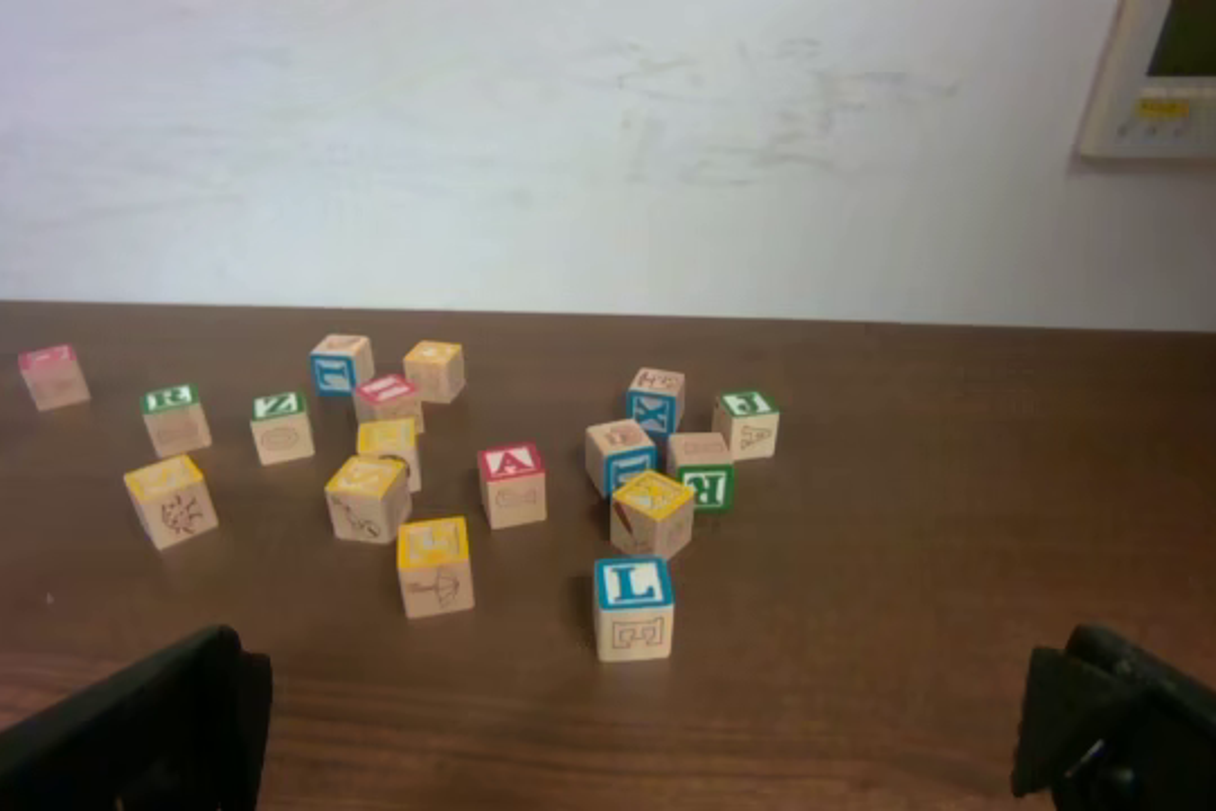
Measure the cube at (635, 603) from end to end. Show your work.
True size ≈ 4.1 cm
Edge pixels: (635, 557), (635, 658)
Size in the image = 658 − 557 = 101 px
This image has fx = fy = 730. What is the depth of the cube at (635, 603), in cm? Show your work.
Depth = focal length × true size / size in the image = 730 × 4.1 / 101 = 29.6 cm
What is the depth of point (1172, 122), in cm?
52.4
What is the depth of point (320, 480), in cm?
41.4
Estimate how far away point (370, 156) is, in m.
0.571
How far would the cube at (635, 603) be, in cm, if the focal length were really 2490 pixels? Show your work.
Depth = focal length × true size / size in the image = 2490 × 4.1 / 101 = 101.1 cm
